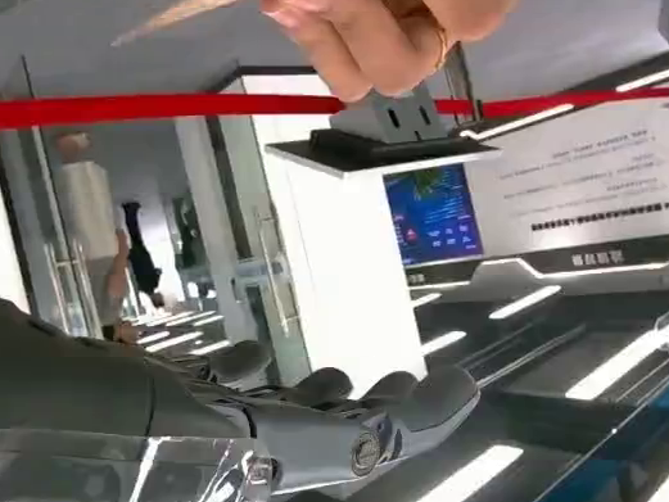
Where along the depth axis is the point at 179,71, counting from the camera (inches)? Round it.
Approximately 120 inches.
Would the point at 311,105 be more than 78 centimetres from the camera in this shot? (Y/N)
Y
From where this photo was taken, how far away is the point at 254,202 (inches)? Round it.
About 136 inches.
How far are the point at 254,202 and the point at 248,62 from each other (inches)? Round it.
They're about 33 inches apart.
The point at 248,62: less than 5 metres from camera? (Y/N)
Y
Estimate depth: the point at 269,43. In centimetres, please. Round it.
300 centimetres, roughly.
